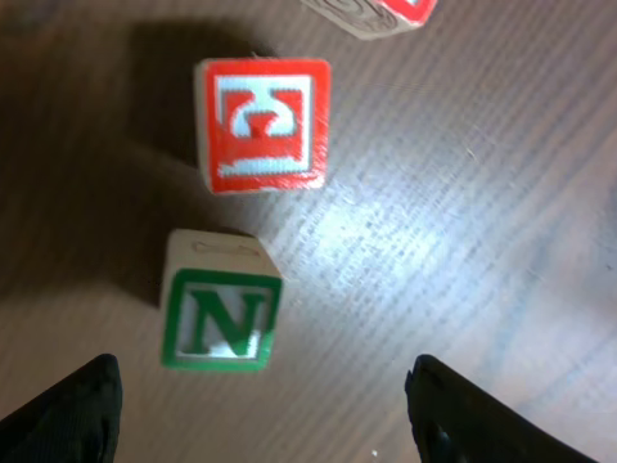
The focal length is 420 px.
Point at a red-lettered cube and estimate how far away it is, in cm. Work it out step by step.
Pixel: (262, 95)
Endpoints: (262, 58), (265, 189)
Size in pixels = √((265 − 262)² + (189 − 58)²) = 131 px
True size ≈ 2.9 cm
Depth = focal length × true size / size in pixels = 420 × 2.9 / 131 = 9.3 cm
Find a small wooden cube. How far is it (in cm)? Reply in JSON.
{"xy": [223, 283], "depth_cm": 10.6}
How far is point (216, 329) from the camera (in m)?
0.109
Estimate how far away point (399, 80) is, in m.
0.131
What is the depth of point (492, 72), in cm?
13.8
